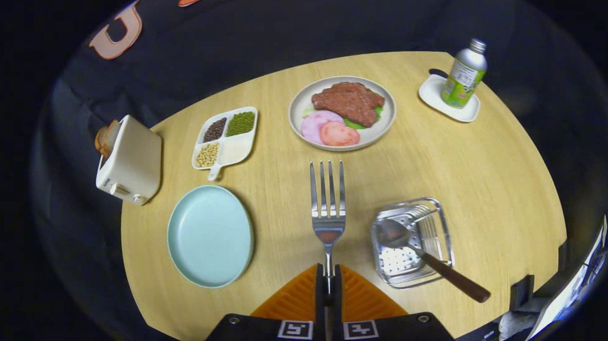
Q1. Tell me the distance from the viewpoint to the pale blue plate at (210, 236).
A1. 0.329 m

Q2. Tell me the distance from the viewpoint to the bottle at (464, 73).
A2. 0.235 m

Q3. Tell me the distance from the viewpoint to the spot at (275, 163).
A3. 0.370 m

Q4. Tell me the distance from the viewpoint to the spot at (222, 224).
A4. 0.332 m

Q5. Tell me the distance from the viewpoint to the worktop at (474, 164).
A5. 0.265 m

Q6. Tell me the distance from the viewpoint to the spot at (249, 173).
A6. 0.376 m

